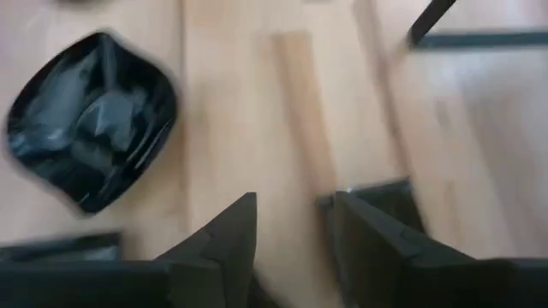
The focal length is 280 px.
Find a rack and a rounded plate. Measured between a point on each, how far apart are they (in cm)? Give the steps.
Rack: pixel (390, 204), depth ≈ 16.5 cm
Rounded plate: pixel (86, 120), depth ≈ 14.7 cm
Gap across the image ≈ 17.7 cm
Depth gap = 16.5 - 14.7 = 1.8 cm
Distance = √(gap across the image² + depth gap²) = √(17.7² + 1.8²) = 17.8 cm
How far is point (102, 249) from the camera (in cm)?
14.5
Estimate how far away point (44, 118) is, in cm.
14.4
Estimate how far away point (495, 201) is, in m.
0.184
